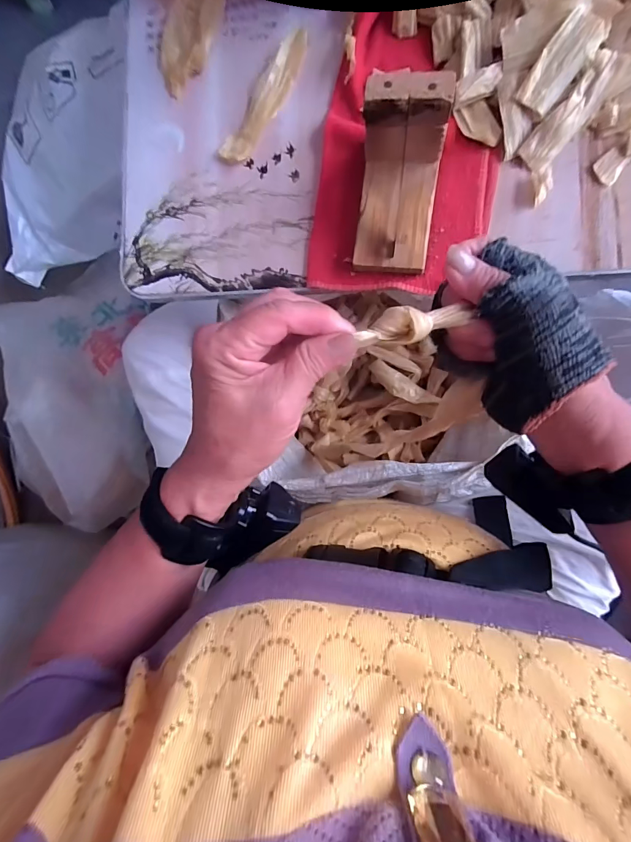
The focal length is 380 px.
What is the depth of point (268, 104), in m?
0.342
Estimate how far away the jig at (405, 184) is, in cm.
29.2
